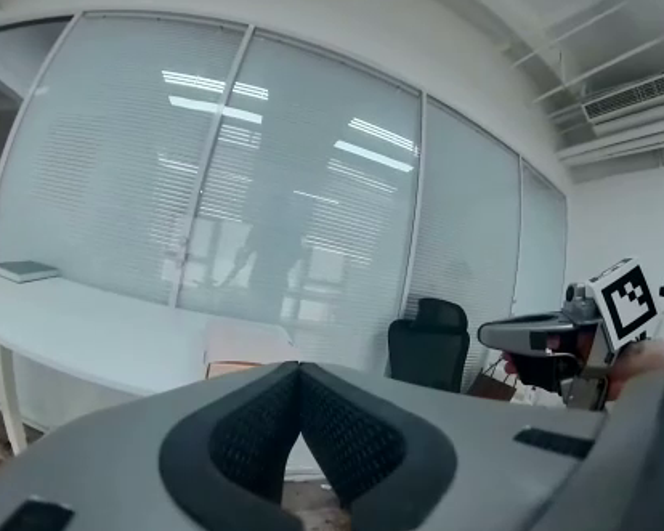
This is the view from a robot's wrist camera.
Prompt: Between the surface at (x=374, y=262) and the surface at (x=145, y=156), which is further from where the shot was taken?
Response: surface at (x=374, y=262)

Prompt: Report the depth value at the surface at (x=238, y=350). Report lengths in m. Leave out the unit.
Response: 0.526

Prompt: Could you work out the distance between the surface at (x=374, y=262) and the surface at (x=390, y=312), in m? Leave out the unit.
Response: 0.286

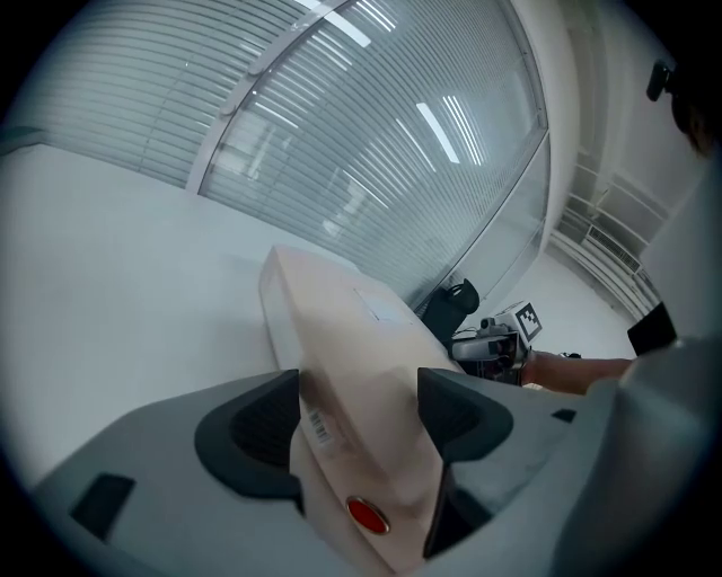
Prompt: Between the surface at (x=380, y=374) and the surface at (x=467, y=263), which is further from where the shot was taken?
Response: surface at (x=467, y=263)

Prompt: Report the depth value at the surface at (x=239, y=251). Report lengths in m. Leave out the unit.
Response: 0.236

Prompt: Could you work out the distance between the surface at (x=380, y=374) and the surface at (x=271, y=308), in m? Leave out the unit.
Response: 0.095

